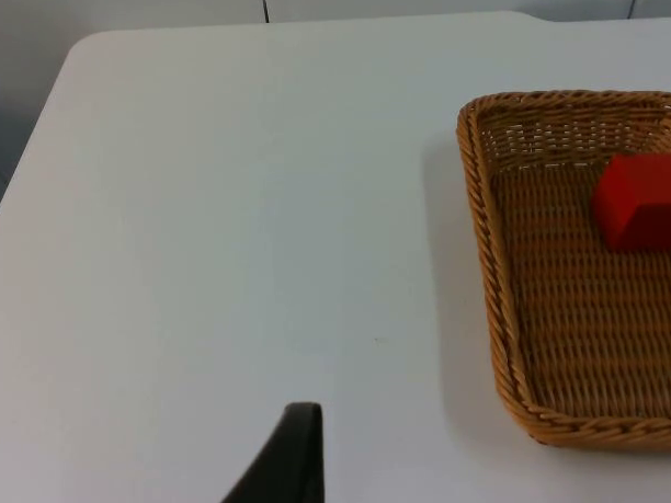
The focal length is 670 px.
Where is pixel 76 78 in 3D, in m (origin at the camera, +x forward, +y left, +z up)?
(0.699, 0.265, 0.177)

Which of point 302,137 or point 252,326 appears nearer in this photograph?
point 252,326

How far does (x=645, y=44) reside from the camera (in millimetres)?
686

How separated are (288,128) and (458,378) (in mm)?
298

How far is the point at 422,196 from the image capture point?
1.834ft

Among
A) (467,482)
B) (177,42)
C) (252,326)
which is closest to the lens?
(467,482)

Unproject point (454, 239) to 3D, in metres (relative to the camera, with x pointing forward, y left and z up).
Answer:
(0.525, -0.093, 0.009)

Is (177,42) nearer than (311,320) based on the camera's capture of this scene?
No

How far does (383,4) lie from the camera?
0.741 meters

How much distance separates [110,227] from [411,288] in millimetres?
252

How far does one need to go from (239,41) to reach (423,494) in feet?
1.712

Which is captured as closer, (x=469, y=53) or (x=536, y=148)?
(x=536, y=148)

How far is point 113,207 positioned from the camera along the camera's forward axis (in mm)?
569

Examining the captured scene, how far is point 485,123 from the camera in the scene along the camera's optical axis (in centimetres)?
53.2

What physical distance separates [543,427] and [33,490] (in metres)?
0.302

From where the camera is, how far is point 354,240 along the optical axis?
0.531m

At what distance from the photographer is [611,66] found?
665 millimetres

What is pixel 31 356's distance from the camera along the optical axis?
474 millimetres

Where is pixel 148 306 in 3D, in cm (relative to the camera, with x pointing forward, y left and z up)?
(49.8, 13.8, -4.1)

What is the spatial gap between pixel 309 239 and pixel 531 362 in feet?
0.639

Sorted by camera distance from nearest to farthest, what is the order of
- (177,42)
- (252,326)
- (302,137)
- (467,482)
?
(467,482) → (252,326) → (302,137) → (177,42)

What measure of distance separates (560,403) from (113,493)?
0.907 ft

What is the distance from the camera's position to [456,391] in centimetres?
43.8
